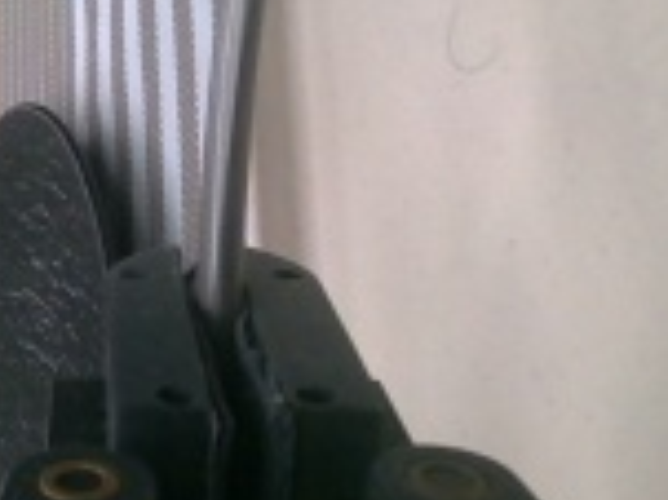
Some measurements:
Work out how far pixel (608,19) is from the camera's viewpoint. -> 16.2 cm
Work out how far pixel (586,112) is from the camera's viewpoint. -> 16.3 cm
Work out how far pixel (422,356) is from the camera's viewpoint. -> 19.0 cm
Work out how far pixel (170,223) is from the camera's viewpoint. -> 28.2 cm
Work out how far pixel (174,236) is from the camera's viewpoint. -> 27.8 cm
